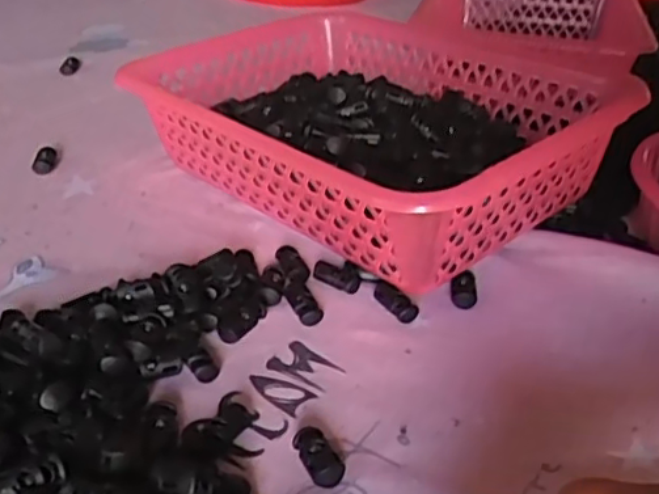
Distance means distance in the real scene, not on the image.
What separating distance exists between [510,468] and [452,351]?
3.07 inches

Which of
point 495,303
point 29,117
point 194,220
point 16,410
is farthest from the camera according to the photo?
point 29,117

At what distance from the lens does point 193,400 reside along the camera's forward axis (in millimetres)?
342

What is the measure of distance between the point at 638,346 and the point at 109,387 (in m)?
0.261

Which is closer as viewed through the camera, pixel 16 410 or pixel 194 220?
pixel 16 410

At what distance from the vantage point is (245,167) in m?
0.451

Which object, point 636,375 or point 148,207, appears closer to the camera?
point 636,375

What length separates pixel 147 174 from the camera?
0.531m

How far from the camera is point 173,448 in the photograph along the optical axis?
0.996ft

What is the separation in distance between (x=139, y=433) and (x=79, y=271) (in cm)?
14.5

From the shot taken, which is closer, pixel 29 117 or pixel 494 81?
pixel 494 81

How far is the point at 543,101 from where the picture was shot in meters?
0.489

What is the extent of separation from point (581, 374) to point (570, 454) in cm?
5.9

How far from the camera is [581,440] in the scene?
0.331 metres

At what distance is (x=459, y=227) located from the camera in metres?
0.376

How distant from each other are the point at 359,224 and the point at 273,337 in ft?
0.238

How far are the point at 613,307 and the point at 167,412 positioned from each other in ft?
0.802

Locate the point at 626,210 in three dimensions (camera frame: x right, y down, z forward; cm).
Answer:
(19.9, -2.5, 49.8)

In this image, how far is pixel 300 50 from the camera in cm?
60.8

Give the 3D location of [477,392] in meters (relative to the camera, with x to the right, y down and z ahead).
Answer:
(0.069, 0.068, 0.351)

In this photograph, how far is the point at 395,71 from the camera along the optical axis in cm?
57.8

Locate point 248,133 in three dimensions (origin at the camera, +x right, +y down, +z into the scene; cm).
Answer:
(-4.5, -6.3, 41.6)

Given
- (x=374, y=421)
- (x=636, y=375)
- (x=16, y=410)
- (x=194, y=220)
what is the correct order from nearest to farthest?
(x=16, y=410)
(x=374, y=421)
(x=636, y=375)
(x=194, y=220)
